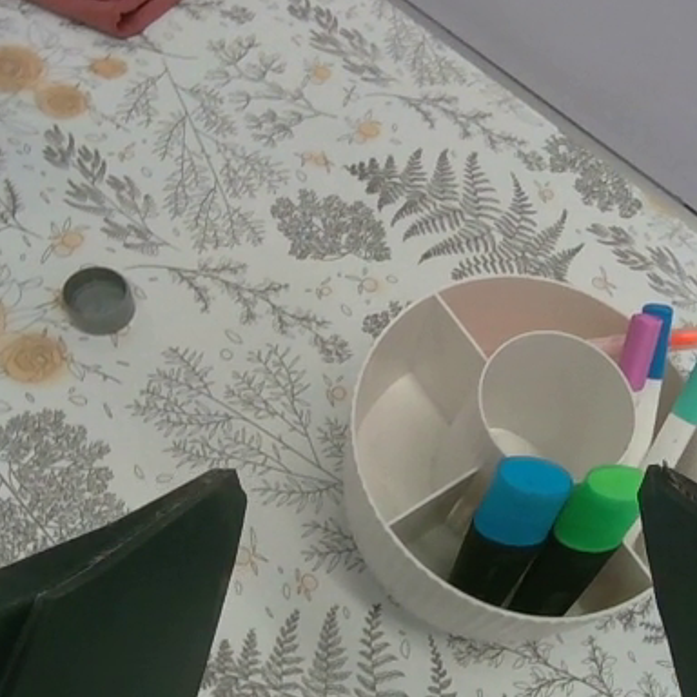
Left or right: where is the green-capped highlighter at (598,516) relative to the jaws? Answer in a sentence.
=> The answer is right.
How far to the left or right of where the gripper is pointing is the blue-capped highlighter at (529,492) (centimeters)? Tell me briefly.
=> 2.8 centimeters right, approximately.
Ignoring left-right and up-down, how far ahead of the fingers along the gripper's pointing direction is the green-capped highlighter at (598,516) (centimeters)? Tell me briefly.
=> 4.3 centimeters or so.
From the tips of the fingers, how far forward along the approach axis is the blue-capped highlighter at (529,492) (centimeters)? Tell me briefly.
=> 4.5 centimeters or so.
